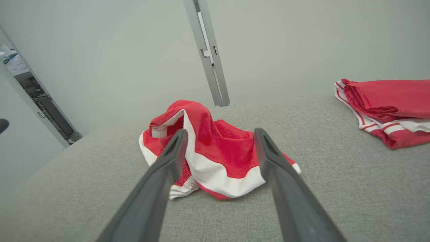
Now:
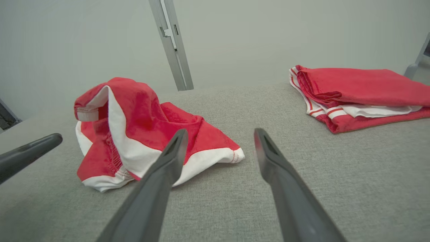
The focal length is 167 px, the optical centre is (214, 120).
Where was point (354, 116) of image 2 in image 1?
[412, 131]
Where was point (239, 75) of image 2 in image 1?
[275, 88]
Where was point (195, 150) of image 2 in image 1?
[253, 165]
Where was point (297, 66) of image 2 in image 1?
[343, 80]
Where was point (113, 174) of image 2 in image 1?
[182, 184]
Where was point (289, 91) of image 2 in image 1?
[336, 105]
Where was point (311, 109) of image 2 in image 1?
[364, 124]
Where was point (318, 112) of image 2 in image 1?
[372, 126]
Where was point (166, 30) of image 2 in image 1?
[205, 51]
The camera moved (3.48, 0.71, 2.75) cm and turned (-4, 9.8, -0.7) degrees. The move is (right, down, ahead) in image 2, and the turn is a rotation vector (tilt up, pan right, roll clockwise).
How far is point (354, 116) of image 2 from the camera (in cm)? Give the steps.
Match in image 1: (412, 131)
Lens distortion: too large to triangulate
Depth ≈ 21.5 cm
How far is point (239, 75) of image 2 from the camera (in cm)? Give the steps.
Match in image 1: (275, 88)
Lens distortion: small
With the camera's turn undone = (275, 88) rotated by (4, -9.8, 0.7) degrees = (245, 78)
Shift in x = 245 − 239 = 6 px, too small to triangulate
Depth ≈ 71.5 cm
